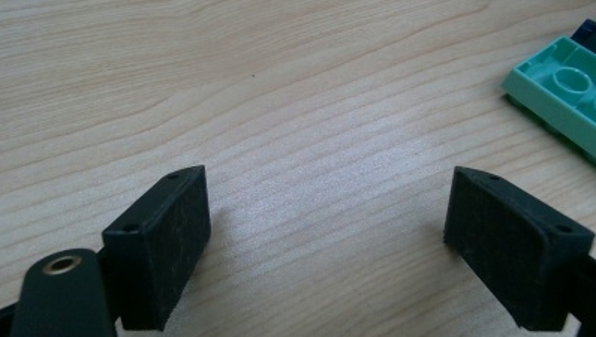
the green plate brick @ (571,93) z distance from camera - 114 mm.
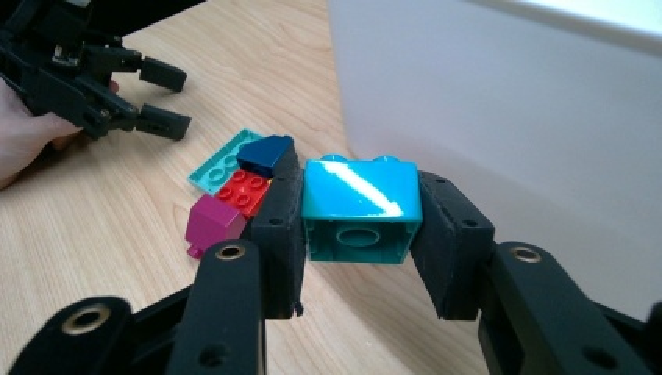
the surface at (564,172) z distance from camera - 120 mm.
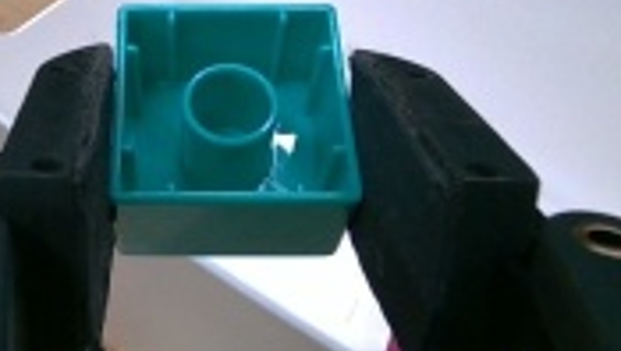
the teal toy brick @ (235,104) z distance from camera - 103 mm.
